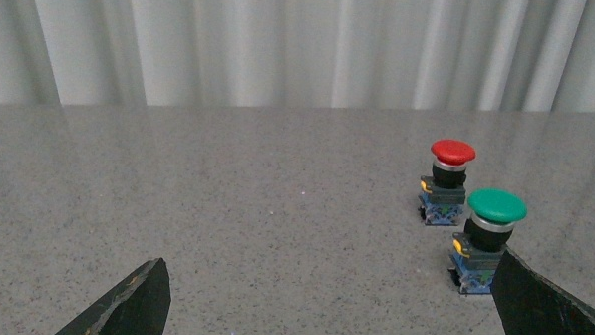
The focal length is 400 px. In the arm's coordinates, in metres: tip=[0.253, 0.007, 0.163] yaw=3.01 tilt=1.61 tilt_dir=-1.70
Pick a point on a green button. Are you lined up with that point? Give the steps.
Green button: pixel (488, 238)
Spot straight below the gripper: below the image
Gap right in the image ≈ 0.134 m
Gap up in the image ≈ 0.148 m
Image right, in the arm's axes = (cos(yaw), sin(yaw)) = (cos(3.01), sin(3.01)) = (-0.991, 0.131)
Image up, in the arm's axes = (-sin(yaw), cos(yaw)) = (-0.131, -0.991)
Move = gap right × image right + gap up × image up = 0.134 × (-0.991, 0.131) + 0.148 × (-0.131, -0.991) = (-0.152, -0.129) m
New position = tip + move = (0.253, 0.007) + (-0.152, -0.129) = (0.101, -0.122) m
Distance to move = √((-0.152)² + (-0.129)²) = 0.199 m
Lined up (within 0.02 m)? 0.199 ≥ 0.02, so no
